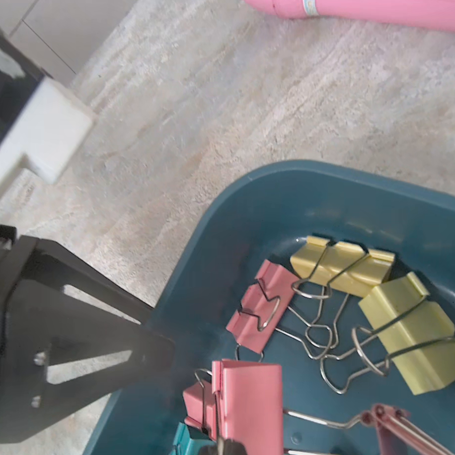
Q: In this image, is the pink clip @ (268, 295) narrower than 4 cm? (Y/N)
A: Y
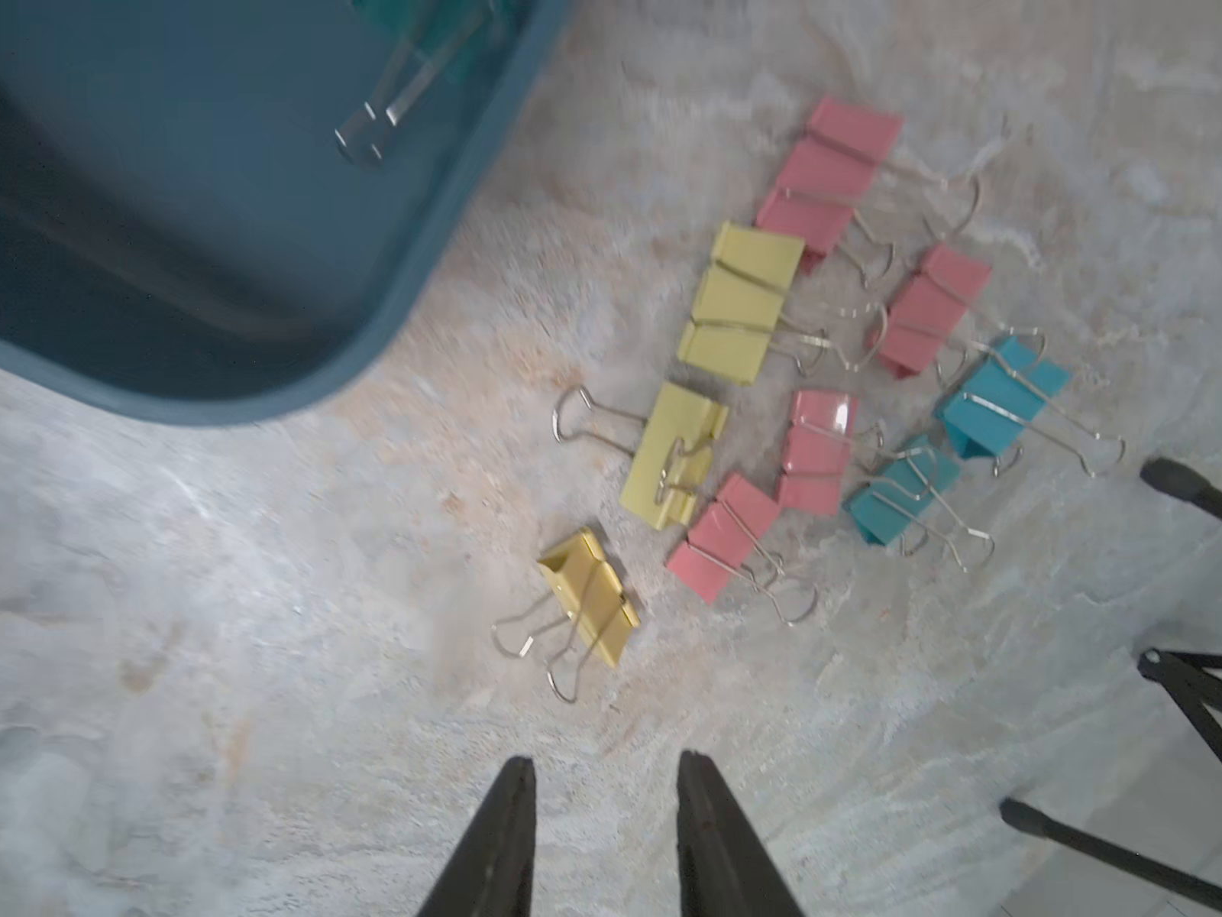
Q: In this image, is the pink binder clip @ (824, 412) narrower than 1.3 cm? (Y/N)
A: N
